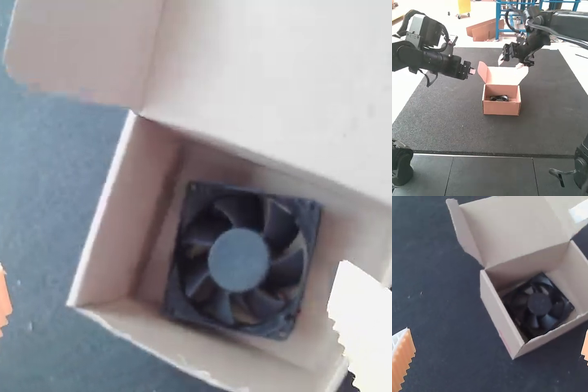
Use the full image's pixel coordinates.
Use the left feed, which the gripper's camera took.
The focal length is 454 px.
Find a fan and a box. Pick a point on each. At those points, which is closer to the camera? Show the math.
Fan: pixel (239, 262), depth ≈ 26.6 cm
Box: pixel (113, 237), depth ≈ 29.4 cm
Depths: 26.6 < 29.4
Answer: fan
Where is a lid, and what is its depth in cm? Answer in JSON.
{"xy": [290, 89], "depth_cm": 22.0}
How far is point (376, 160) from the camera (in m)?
0.205
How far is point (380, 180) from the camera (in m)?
0.205
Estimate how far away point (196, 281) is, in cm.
29.5
